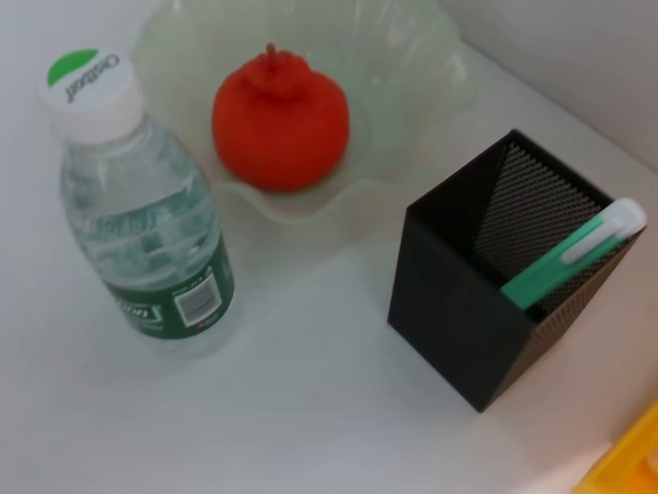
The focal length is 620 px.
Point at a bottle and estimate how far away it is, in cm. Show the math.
Location: (145, 225)
Edge pixels: (69, 225), (197, 161)
Size in the image = √((197 - 69)² + (225 - 161)²) = 143 px
Real size ≈ 5.5 cm
Distance from the camera = focal length · real size / size in the image = 620 · 5.5 / 143 = 23.8 cm
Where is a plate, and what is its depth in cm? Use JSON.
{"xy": [411, 73], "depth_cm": 42.8}
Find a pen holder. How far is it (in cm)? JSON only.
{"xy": [462, 297], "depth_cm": 26.5}
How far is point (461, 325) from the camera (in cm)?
28.2
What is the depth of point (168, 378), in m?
0.333
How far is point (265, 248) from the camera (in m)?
0.378
